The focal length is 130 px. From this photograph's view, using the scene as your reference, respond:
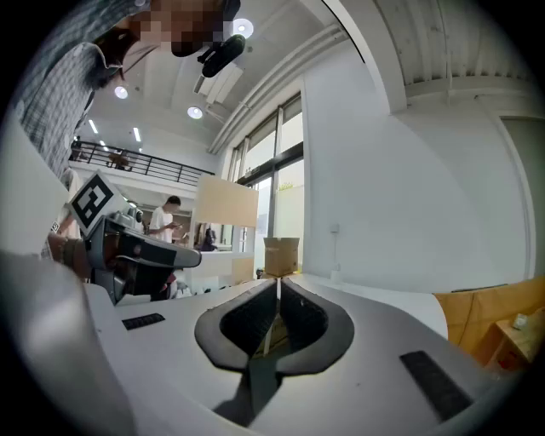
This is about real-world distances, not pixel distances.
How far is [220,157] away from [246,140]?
1856 mm

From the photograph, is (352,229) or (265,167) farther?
(265,167)

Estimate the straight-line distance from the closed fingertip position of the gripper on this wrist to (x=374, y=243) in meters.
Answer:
1.169

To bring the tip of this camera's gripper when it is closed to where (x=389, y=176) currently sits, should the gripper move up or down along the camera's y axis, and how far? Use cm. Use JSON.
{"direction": "up", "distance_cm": 39.8}

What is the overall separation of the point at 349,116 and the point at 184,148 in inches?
232.90

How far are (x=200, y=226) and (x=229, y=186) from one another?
103.49 inches

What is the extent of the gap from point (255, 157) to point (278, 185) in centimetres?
160.2

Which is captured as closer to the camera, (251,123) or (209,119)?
(251,123)

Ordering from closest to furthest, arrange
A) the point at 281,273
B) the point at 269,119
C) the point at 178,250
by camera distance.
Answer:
the point at 178,250 < the point at 281,273 < the point at 269,119

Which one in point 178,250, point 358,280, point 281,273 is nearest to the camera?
point 178,250

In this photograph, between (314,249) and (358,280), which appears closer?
(358,280)

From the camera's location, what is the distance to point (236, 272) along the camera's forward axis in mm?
1770

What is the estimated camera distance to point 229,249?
3404mm

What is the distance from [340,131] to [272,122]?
2.679m

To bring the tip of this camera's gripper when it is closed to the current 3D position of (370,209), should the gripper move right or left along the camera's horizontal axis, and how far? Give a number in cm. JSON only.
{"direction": "right", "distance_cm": 83.1}

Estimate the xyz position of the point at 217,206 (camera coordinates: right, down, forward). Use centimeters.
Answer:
(-82.2, -14.0, 169.5)

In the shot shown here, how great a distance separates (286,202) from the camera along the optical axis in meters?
2.235

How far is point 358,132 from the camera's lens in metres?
1.098

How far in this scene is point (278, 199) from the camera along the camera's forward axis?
2.413 metres

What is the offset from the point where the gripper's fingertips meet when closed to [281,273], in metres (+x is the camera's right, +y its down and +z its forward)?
(0.060, 0.557, 1.191)

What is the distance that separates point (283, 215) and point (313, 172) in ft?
3.129

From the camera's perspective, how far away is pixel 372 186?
3.224ft

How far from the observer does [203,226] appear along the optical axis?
3.658 meters

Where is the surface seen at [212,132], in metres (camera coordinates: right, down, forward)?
(-2.955, -3.888, 4.949)

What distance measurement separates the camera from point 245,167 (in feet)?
12.570

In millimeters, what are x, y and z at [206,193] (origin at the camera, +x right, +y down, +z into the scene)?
(-943, -308, 1592)

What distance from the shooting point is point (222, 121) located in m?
4.087
